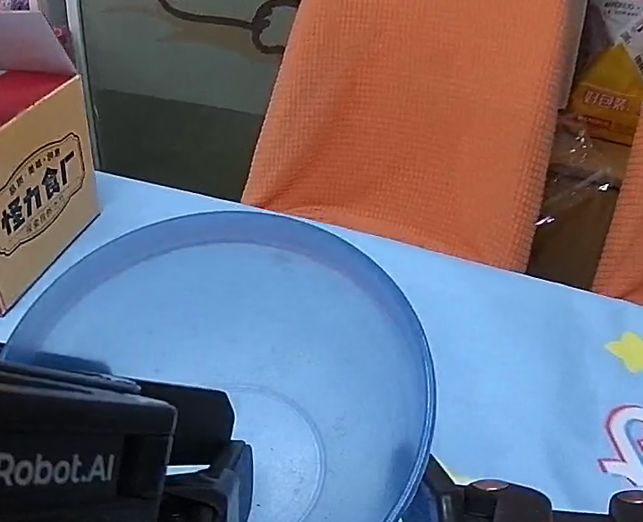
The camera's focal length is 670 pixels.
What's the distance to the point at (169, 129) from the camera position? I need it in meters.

1.70 meters

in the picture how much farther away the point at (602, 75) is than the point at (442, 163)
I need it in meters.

0.21 meters

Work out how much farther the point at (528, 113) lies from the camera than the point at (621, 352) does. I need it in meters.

0.37 meters

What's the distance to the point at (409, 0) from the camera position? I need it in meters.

0.78 meters

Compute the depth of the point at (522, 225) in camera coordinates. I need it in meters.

0.78 meters

